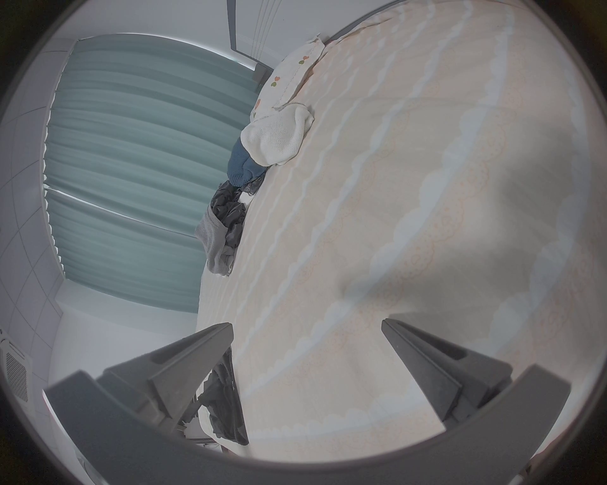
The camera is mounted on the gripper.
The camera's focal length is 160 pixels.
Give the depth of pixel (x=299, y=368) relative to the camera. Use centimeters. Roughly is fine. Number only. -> 14
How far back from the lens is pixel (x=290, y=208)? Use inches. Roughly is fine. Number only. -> 9
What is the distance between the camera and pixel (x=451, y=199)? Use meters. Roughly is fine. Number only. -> 0.07
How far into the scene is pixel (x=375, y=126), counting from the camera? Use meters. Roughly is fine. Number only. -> 0.14
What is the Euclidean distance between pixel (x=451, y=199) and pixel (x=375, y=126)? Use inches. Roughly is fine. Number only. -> 4
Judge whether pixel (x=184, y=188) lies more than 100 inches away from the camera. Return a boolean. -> false
